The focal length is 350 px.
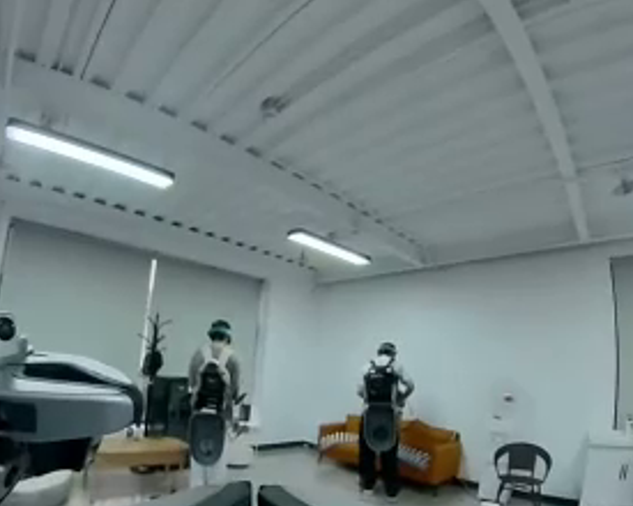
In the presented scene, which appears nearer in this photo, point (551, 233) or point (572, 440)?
point (572, 440)

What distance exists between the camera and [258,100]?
2130mm

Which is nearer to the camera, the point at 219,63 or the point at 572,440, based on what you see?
the point at 219,63

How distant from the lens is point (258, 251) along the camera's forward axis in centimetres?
505.5

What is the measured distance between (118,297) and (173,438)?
176.2 centimetres

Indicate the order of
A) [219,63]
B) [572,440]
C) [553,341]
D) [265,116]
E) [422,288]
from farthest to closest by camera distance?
[422,288], [553,341], [572,440], [265,116], [219,63]

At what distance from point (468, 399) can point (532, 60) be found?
3540 mm

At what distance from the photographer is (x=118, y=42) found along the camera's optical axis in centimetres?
159.6

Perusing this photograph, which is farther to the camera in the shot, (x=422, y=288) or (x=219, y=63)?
(x=422, y=288)

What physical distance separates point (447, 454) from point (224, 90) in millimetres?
4027

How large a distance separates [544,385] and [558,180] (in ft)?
6.91

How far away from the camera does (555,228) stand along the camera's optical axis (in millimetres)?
3535

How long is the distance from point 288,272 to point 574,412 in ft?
13.57

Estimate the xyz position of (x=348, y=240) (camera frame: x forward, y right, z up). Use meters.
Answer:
(4.423, 0.405, 0.161)

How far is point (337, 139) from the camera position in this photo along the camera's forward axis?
2.52 meters

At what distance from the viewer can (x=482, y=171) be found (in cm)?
275.6

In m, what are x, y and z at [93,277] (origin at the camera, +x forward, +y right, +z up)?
(3.460, -2.527, -0.211)

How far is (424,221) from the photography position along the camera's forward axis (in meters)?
3.74

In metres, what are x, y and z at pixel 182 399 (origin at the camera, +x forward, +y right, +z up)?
(3.361, -1.433, -1.577)

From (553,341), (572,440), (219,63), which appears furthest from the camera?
(553,341)

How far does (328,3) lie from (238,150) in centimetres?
132.7

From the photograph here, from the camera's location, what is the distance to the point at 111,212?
3.59 meters

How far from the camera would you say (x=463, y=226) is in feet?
12.40
